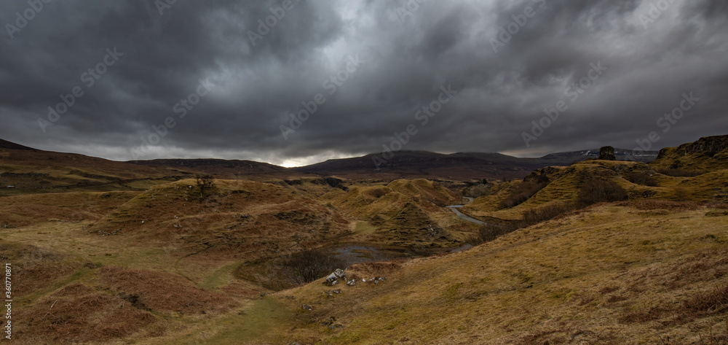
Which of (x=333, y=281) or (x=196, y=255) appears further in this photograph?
(x=196, y=255)

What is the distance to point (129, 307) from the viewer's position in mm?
18844

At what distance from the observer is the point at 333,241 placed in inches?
2518

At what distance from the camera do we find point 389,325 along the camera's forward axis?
1798 centimetres

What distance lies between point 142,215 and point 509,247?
62.1 meters

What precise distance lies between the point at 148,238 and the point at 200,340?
36221 millimetres

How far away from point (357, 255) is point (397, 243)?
13.5 m

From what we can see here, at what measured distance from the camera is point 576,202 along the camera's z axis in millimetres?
71375

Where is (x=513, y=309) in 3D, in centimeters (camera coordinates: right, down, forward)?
(836, 765, 1493)

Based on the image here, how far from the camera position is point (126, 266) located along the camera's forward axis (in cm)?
3066

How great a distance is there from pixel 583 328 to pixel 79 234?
60.3 m

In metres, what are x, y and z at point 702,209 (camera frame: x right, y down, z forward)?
(31.78, 3.48, 25.05)

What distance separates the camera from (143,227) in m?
47.6

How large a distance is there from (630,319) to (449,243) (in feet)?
189

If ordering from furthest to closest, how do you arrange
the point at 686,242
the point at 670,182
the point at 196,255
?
the point at 670,182, the point at 196,255, the point at 686,242

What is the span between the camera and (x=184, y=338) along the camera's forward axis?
57.2ft

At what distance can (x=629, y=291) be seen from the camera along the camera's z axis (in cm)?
1163

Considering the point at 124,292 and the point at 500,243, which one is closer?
the point at 124,292

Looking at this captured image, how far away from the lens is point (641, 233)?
67.8ft

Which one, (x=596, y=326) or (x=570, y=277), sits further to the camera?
(x=570, y=277)

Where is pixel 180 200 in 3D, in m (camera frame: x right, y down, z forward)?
(-39.97, 6.20, 58.31)

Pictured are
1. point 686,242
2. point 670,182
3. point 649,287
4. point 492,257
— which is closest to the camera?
point 649,287

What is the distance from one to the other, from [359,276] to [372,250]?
29880 mm
